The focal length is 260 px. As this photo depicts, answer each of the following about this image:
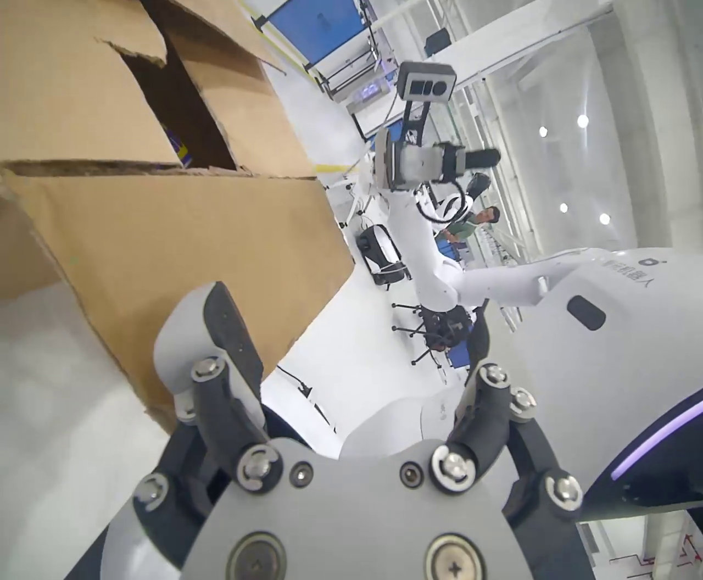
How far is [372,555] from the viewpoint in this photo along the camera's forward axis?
4.5 cm

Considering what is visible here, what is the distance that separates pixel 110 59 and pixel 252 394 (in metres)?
0.17

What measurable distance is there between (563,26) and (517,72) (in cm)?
154.6

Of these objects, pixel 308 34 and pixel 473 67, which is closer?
pixel 308 34

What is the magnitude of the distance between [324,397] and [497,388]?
1695 mm

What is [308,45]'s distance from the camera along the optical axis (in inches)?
122.15

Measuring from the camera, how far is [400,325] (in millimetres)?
3328

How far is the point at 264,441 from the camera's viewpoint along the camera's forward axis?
0.07 m

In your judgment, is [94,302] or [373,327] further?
[373,327]

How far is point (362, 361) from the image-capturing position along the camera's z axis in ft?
7.24

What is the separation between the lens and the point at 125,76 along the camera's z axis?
11.4 cm

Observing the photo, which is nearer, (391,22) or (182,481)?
(182,481)

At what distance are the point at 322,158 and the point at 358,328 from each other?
2021 millimetres

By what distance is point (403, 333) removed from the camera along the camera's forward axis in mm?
3344

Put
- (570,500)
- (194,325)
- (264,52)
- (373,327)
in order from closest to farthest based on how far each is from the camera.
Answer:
(570,500) < (194,325) < (264,52) < (373,327)

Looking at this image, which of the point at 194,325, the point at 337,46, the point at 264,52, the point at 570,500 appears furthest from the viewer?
the point at 337,46

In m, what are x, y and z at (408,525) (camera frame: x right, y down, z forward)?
(0.009, 0.046, 0.049)

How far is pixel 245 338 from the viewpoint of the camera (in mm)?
104

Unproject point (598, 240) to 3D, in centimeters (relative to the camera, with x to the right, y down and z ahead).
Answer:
(469.7, -96.9, 490.4)

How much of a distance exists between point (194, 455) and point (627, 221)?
21.282ft

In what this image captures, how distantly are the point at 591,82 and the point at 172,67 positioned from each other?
6.06 metres

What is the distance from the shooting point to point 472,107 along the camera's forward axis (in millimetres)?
5395

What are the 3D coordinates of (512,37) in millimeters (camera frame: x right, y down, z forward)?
(2309, -3806, 3623)
